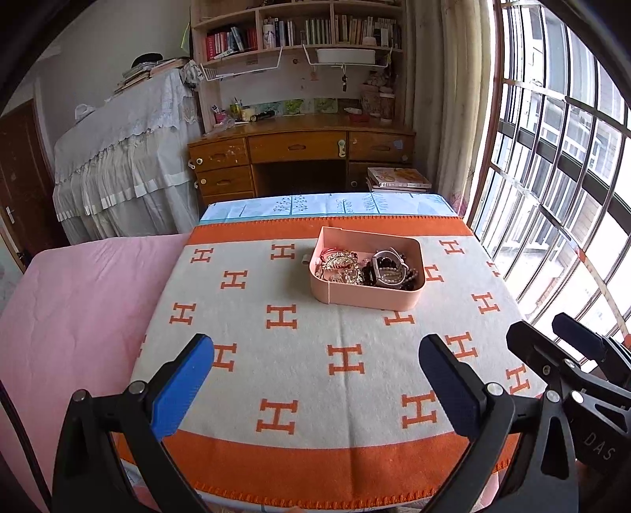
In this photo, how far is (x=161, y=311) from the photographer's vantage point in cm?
36.5

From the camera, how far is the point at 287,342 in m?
0.322

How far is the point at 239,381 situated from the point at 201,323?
4.72 inches

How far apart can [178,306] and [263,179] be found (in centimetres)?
111.4

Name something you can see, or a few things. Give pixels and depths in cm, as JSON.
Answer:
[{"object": "pink tray", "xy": [369, 294], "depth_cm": 33.5}, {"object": "jewelry", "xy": [355, 266], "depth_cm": 38.6}, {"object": "orange-and-cream cloth", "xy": [300, 355], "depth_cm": 30.7}]

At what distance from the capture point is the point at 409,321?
1.094 ft

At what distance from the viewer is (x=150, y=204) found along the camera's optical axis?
1.167m

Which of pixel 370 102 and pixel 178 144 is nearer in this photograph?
pixel 178 144

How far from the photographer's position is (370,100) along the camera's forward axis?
3.926 feet

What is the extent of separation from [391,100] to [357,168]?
18.13 inches

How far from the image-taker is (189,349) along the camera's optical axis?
9.1cm

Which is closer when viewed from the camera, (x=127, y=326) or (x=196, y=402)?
(x=196, y=402)

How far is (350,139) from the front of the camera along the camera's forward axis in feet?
3.411

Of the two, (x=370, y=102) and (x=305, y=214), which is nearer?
(x=305, y=214)

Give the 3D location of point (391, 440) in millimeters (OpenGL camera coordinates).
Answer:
(89, -199, -216)

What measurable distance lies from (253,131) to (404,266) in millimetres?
1050

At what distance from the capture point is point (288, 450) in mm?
217

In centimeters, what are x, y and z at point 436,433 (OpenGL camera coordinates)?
(14.7, -19.8, -21.2)
